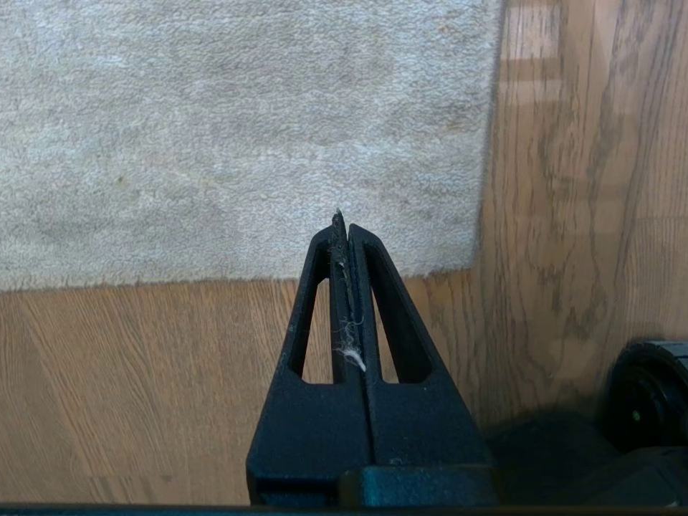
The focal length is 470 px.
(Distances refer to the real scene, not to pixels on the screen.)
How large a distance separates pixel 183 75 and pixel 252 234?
0.154m

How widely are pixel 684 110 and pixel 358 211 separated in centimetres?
29.7

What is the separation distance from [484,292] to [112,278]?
15.28 inches

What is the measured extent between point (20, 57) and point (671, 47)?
553mm

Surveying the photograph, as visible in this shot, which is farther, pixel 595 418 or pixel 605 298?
pixel 595 418

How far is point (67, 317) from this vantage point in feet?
1.618

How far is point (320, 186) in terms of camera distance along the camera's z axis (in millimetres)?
431

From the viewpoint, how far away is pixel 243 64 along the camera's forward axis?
39.3 centimetres

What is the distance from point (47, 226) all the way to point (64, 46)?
17.2 cm

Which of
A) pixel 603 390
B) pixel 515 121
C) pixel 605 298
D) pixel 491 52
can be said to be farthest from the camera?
pixel 603 390

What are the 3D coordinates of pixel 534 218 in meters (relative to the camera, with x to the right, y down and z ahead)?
(0.184, -0.038, 0.469)

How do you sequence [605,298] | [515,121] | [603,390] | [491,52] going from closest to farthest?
[491,52]
[515,121]
[605,298]
[603,390]

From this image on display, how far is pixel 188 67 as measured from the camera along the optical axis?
0.392 meters

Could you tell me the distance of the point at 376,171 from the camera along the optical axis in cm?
42.4

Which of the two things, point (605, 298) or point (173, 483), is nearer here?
point (605, 298)

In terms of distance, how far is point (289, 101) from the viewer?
0.405 metres

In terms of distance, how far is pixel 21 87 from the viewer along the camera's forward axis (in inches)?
15.43

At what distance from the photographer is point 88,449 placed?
570mm

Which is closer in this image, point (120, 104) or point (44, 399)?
point (120, 104)

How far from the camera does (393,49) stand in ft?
1.280

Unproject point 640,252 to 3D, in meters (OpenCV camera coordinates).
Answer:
(0.294, -0.005, 0.487)

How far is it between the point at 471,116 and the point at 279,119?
0.546 ft

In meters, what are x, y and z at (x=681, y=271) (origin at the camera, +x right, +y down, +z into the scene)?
(0.339, 0.014, 0.496)
